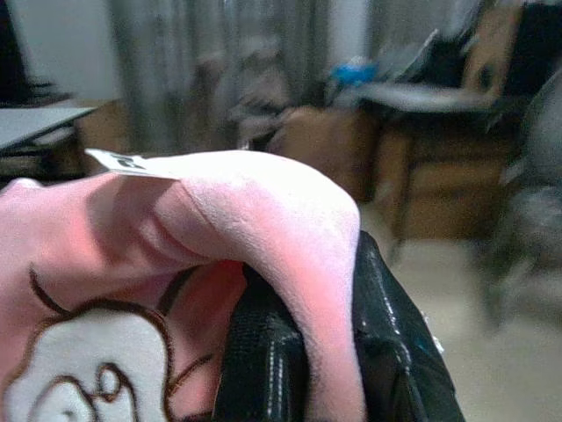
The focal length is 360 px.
**Question:** Check whether the distance from the camera to pixel [143, 200] exceeds 19 cm. True or false?
**Answer:** false

**Question:** Depth check: which is nearer the camera, pixel [78, 296] or pixel [246, 316]? Reply in plain English.
**Answer:** Between pixel [246, 316] and pixel [78, 296], the nearer to the camera turns out to be pixel [246, 316].

**Question:** Which of the two, pixel [17, 249] or pixel [379, 308], is further from the camera? Reply in plain English.
**Answer:** Comparing pixel [17, 249] with pixel [379, 308], the object at greater depth is pixel [17, 249].

**Question:** Estimate how far pixel [78, 296] lies from pixel [143, 200] in the physical scene. (Unit: cm) Reply in plain English.
**Answer:** The estimated distance from pixel [78, 296] to pixel [143, 200] is 4.2 cm.

**Question:** what depth is pixel [405, 304] at
(Unit: cm) Reply in plain English.
**Answer:** From where the picture was taken, pixel [405, 304] is about 7.0 cm away.

**Question:** camera to pixel [357, 237] distance pls
(Unit: cm) Reply in plain English.
**Answer:** Seen from the camera, pixel [357, 237] lies at a depth of 7.8 cm.

**Question:** So how far is pixel [17, 249] from pixel [379, 308]? (Unit: cm) Reply in plain English.
**Answer:** The 3D distance between pixel [17, 249] and pixel [379, 308] comes to 9.9 cm.

**Question:** How long would a straight line from pixel [405, 304] to pixel [246, 316] be? (Unit: cm) Reply in plain English.
**Answer:** A string stretched from pixel [405, 304] to pixel [246, 316] would measure 3.1 cm.

